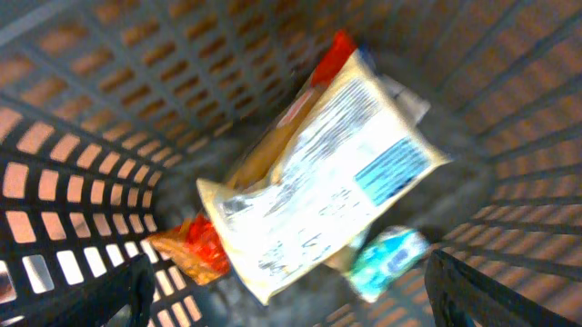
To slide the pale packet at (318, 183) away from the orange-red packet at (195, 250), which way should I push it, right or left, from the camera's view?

right

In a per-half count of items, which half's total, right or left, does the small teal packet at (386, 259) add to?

right

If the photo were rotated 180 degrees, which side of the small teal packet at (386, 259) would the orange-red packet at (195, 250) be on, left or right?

right

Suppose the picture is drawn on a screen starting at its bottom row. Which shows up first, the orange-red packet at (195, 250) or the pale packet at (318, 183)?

the orange-red packet

